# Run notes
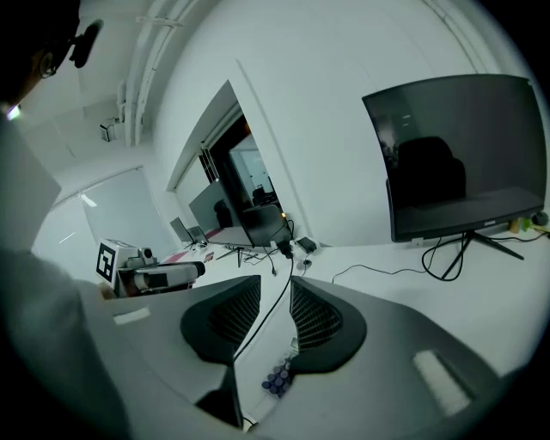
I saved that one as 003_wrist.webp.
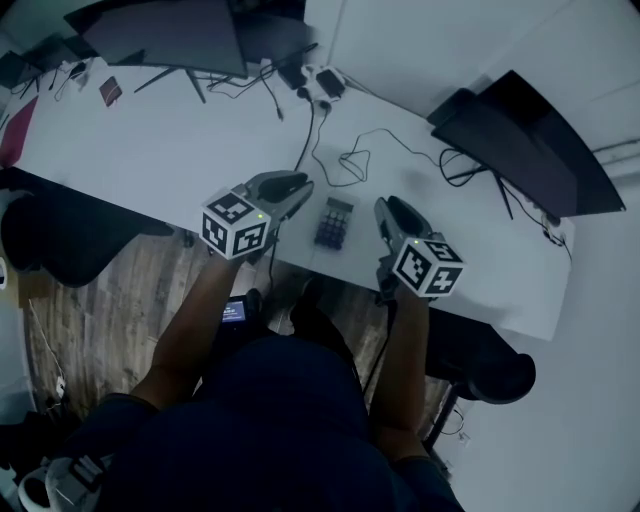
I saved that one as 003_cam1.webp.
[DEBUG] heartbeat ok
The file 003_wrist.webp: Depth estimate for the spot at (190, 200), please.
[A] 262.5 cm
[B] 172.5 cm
[B] 172.5 cm
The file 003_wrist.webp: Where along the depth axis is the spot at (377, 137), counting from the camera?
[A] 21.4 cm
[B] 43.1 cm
[A] 21.4 cm
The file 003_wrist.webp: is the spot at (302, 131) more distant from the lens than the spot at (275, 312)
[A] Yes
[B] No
[A] Yes
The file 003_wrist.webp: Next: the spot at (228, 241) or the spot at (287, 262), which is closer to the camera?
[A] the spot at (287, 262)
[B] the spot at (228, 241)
[A] the spot at (287, 262)
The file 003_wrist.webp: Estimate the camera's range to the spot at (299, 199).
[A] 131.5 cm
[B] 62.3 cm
[B] 62.3 cm
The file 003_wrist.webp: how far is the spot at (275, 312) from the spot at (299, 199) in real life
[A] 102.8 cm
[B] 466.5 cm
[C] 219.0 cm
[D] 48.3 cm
[D] 48.3 cm
